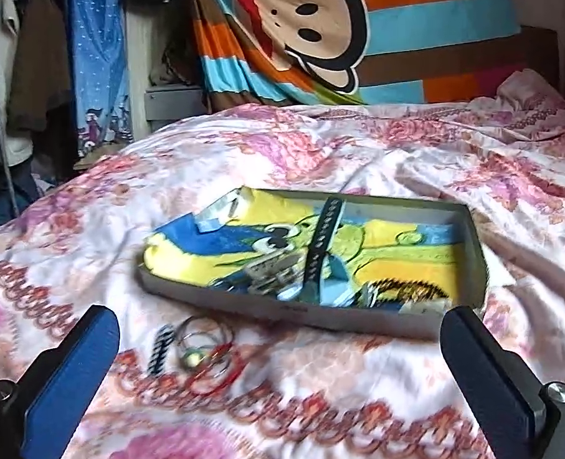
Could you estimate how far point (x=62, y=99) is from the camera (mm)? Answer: 1104 mm
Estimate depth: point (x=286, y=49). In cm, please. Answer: 150.6 cm
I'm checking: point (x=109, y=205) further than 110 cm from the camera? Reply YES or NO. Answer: NO
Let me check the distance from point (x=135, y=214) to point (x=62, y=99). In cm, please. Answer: 88.5 cm
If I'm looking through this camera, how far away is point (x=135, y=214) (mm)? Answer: 539 mm
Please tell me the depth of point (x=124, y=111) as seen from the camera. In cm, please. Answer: 144.5 cm
